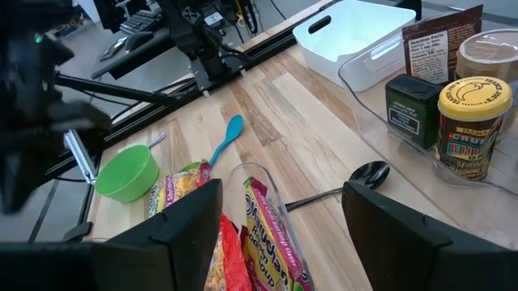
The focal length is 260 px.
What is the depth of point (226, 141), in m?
0.499
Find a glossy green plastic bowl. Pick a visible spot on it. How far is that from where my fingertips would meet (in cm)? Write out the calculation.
Where the fingertips would meet: at (284, 190), depth ~ 10.9 cm
Glossy green plastic bowl: at (126, 168), depth ~ 53.0 cm
Forward = object depth - fingertip depth = 53.0 - 10.9 = 42.1 cm
Right of the fingertips ~ -27.8 cm
Down from the fingertips ~ 2.7 cm
Total distance = sqrt(forward**2 + right**2 + down**2) = sqrt(42.1**2 + (-27.8)**2 + 2.7**2) = 50.5 cm
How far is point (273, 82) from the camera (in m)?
0.586
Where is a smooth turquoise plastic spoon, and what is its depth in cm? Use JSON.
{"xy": [235, 128], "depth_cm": 51.9}
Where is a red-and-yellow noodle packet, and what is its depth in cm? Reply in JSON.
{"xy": [272, 259], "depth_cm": 21.8}
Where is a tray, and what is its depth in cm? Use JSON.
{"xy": [479, 203], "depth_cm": 27.0}
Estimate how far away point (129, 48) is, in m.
1.019
